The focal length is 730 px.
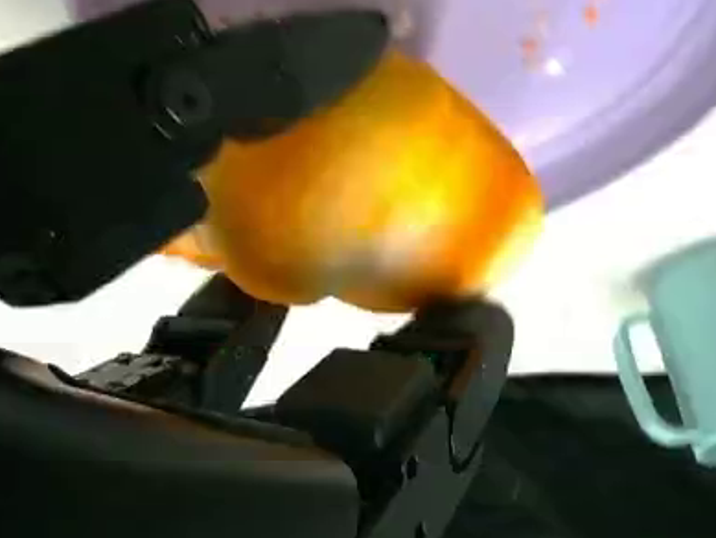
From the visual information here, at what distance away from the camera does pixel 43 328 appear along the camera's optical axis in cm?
33.8

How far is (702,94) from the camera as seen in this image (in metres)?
0.226

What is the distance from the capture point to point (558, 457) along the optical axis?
0.722 metres

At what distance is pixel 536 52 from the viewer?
0.228m

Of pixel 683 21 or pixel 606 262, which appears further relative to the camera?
pixel 606 262

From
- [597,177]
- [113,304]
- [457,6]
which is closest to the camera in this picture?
[457,6]

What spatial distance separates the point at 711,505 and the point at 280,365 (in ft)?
1.816

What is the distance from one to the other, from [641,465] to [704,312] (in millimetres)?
443

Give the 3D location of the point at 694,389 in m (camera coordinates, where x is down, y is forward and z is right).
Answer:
(0.057, 0.336, 0.160)

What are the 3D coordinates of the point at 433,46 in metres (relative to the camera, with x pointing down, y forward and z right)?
(-0.067, 0.221, 0.023)

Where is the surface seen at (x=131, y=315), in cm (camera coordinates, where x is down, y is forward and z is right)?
(2.2, 33.8, -10.6)

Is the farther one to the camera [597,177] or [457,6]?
[597,177]

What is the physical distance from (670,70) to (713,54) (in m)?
0.014

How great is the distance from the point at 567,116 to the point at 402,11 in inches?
2.96

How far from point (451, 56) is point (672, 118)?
0.252ft

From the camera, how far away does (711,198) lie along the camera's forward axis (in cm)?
31.7

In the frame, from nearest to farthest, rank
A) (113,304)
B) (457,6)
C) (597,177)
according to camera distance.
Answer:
(457,6) → (597,177) → (113,304)

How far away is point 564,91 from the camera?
9.48 inches

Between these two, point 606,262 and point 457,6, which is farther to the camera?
point 606,262

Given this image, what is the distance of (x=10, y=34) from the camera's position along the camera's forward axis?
0.651 ft

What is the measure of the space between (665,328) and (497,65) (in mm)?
193

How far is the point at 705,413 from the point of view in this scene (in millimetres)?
328

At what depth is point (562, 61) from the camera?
231 millimetres
